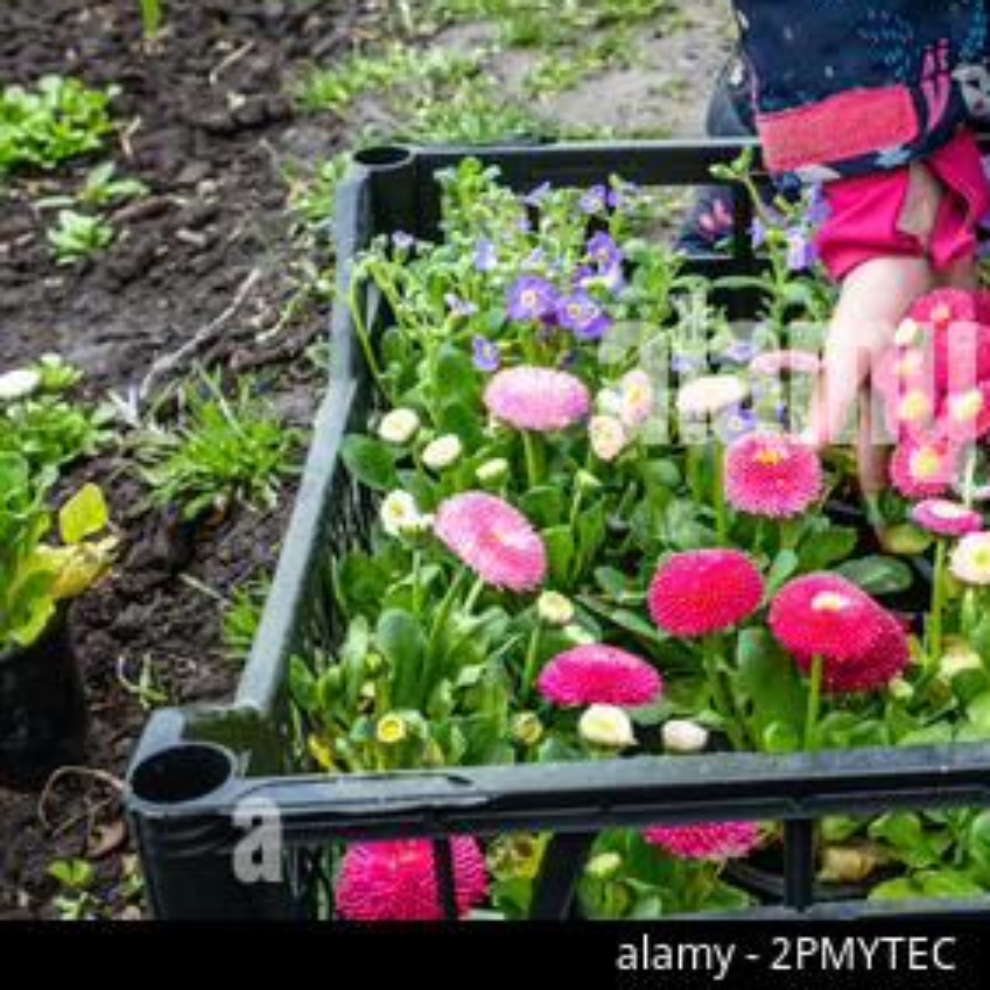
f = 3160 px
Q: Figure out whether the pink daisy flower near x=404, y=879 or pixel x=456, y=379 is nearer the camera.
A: The pink daisy flower near x=404, y=879.
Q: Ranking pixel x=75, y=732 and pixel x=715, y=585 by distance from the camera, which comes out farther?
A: Pixel x=75, y=732.
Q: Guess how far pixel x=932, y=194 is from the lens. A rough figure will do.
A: Approximately 127 centimetres.
